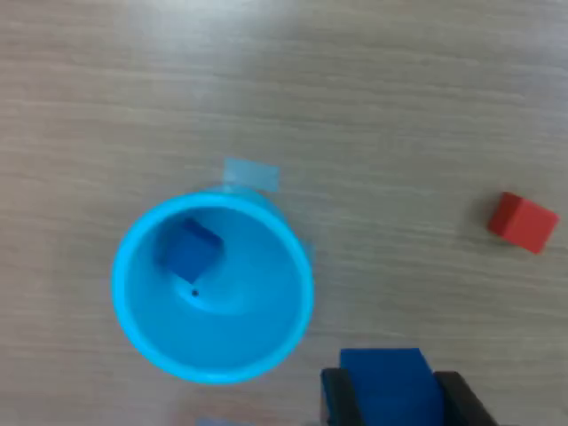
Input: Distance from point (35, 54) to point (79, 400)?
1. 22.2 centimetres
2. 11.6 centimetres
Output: 1
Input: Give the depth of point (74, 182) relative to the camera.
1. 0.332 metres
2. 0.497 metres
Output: 1
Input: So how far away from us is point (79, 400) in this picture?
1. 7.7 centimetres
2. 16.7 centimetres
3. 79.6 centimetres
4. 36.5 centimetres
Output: 4
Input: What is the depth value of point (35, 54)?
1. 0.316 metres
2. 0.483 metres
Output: 1
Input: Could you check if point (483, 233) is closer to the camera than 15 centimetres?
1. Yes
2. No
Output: 2
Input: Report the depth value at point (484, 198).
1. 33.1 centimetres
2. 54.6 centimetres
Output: 1
